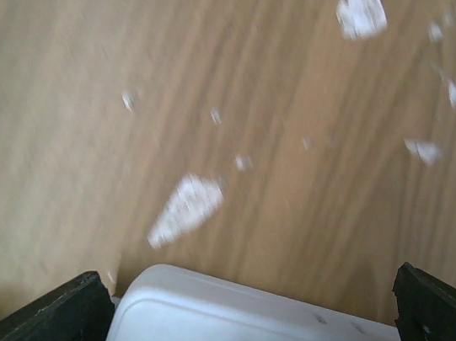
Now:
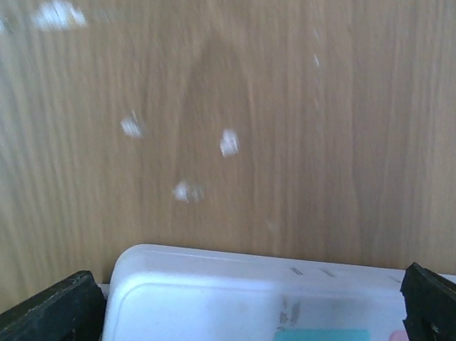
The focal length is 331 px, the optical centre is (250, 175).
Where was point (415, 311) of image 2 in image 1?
on the gripper
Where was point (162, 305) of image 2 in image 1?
moved
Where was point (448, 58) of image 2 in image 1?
out of view
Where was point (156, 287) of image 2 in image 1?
moved
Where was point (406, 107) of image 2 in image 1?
out of view
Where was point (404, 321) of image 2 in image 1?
on the gripper
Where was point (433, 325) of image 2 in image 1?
on the gripper
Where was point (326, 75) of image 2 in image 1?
out of view
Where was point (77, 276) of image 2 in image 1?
on the gripper
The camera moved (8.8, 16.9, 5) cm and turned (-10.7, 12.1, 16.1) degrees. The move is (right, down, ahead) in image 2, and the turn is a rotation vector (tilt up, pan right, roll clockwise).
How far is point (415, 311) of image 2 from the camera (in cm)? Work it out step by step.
In image 1: it moves with the camera, so can't triangulate
Estimated depth ≈ 8.8 cm
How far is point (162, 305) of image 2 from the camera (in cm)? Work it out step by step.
In image 1: it moved, so can't triangulate
Estimated depth ≈ 8.1 cm
